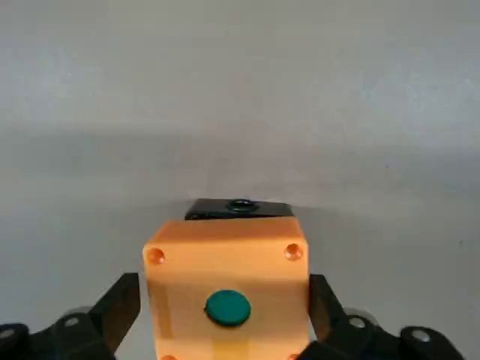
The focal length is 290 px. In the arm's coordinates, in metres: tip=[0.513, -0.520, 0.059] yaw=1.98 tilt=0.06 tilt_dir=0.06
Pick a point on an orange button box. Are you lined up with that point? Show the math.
Orange button box: pixel (227, 288)
Where the gripper would land: (225, 278)
Gap right in the picture ≈ 0.003 m
Gap up in the picture ≈ 0.006 m, after correcting for the viewing angle (in raw pixels, the point is below the landing spot)
Picture right, in the arm's axes = (cos(yaw), sin(yaw)) = (cos(1.98), sin(1.98)) = (-0.398, 0.917)
Picture up, in the arm's axes = (-sin(yaw), cos(yaw)) = (-0.917, -0.398)
Move = gap right × picture right + gap up × picture up = 0.003 × (-0.398, 0.917) + 0.006 × (-0.917, -0.398) = (-0.007, 0.000) m
New position = tip + move = (0.513, -0.520) + (-0.007, 0.000) = (0.506, -0.520) m
Length of the move = √((-0.007)² + 0.000²) = 0.007 m
Lined up (within 0.02 m)? 0.007 < 0.02, so yes
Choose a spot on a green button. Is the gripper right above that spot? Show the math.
Green button: pixel (227, 307)
Where the gripper would land: (225, 278)
Gap right in the picture ≈ 0.003 m
Gap up in the picture ≈ -0.003 m
Picture right, in the arm's axes = (cos(yaw), sin(yaw)) = (cos(1.98), sin(1.98)) = (-0.398, 0.917)
Picture up, in the arm's axes = (-sin(yaw), cos(yaw)) = (-0.917, -0.398)
Move = gap right × picture right + gap up × picture up = 0.003 × (-0.398, 0.917) + (-0.003) × (-0.917, -0.398) = (0.002, 0.004) m
New position = tip + move = (0.513, -0.520) + (0.002, 0.004) = (0.515, -0.516) m
Length of the move = √(0.002² + 0.004²) = 0.004 m
Lined up (within 0.02 m)? 0.004 < 0.02, so yes
